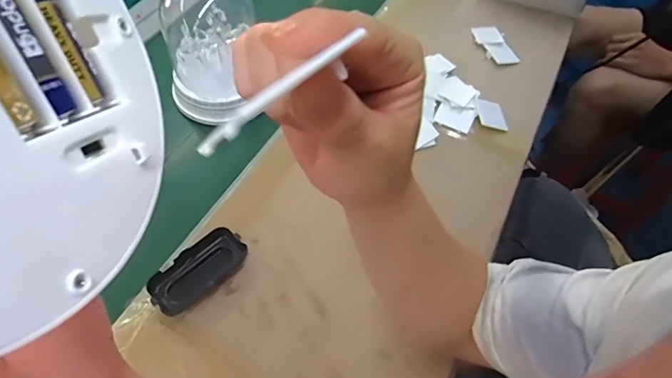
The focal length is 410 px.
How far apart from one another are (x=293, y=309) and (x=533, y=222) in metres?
0.36

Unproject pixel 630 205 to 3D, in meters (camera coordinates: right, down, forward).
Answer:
(1.126, 0.061, 1.570)

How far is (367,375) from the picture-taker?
0.42 meters

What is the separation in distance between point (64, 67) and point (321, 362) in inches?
14.66

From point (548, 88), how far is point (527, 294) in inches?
19.24

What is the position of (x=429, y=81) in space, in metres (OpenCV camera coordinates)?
(0.150, -0.172, 0.660)

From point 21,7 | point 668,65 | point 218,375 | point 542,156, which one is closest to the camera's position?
point 21,7

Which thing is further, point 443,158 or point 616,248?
point 616,248

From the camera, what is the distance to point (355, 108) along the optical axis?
149 mm

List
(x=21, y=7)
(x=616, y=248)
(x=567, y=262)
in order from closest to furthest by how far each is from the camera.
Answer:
(x=21, y=7) → (x=567, y=262) → (x=616, y=248)

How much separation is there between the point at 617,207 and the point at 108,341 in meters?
1.86

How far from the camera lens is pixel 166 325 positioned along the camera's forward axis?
1.457 ft

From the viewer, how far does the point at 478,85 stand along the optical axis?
72.0cm

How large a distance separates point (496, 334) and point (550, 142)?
92.2 cm

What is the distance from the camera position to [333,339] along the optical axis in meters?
0.44

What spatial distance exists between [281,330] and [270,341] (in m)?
0.02

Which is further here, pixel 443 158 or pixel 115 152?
pixel 443 158

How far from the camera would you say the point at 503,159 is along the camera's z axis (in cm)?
60.1

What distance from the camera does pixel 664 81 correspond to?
861 mm

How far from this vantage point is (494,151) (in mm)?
609

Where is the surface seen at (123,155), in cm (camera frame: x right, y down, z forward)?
(-8.1, -1.3, 15.6)

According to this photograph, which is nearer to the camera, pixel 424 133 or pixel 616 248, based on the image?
pixel 424 133

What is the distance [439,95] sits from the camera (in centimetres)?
64.3
